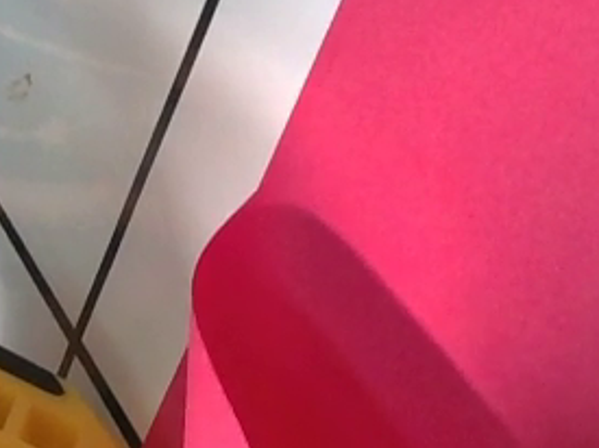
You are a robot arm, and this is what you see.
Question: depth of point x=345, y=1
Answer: 13.1 cm.

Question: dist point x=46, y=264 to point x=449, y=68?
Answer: 11.7 cm.

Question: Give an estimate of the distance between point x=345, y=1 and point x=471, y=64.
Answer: 2.7 cm.

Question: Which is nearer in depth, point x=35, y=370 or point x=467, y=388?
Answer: Point x=467, y=388.

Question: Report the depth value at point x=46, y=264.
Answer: 19.7 cm.

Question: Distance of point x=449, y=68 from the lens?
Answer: 11.5 cm.

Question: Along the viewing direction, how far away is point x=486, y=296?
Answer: 10.8 cm.

